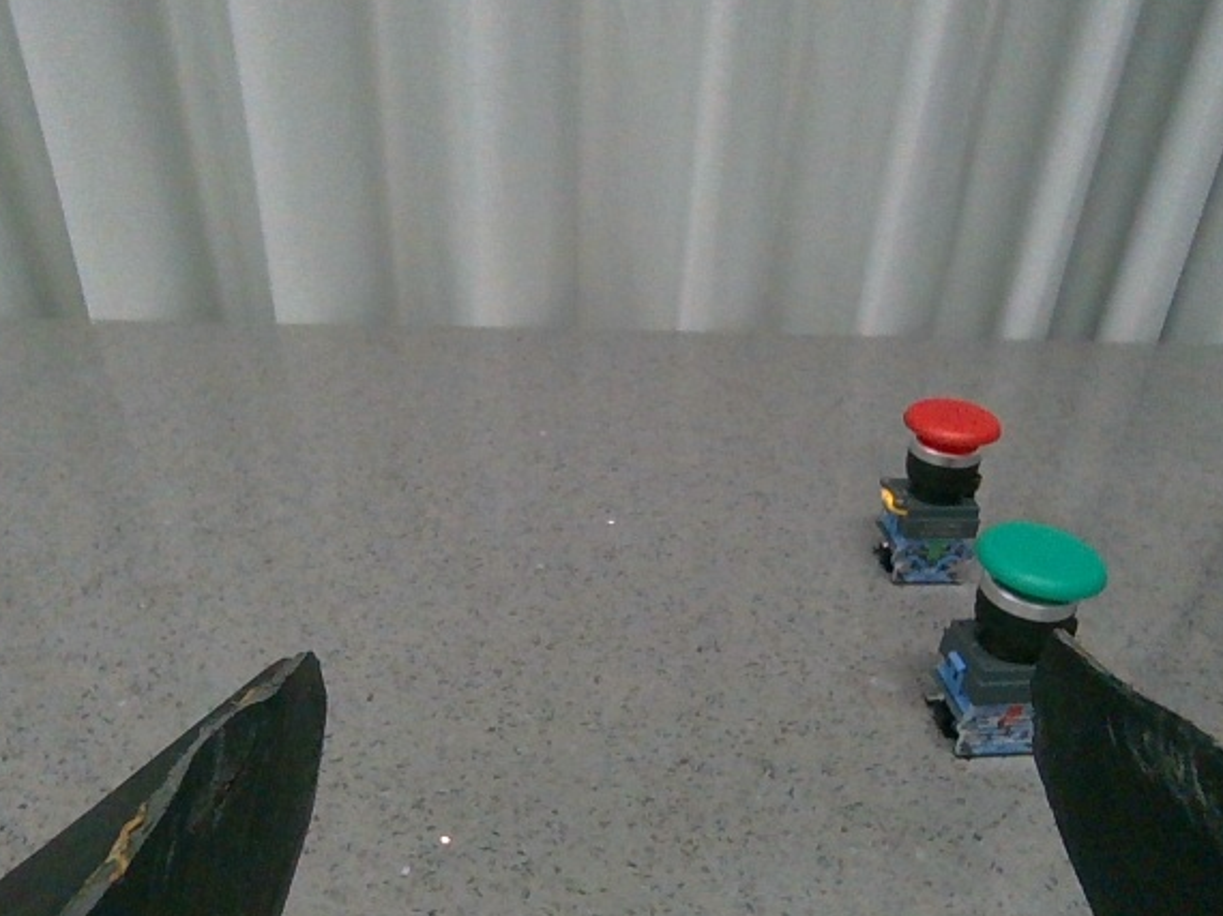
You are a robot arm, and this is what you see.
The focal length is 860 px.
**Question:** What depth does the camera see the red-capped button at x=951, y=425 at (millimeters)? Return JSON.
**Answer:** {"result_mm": 343}

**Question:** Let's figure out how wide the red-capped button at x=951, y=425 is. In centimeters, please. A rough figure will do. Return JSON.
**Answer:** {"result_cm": 3}

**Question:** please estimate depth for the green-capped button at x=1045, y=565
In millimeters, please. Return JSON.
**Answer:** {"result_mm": 252}

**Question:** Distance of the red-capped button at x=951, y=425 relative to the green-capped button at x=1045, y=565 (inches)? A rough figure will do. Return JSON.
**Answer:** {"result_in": 4}

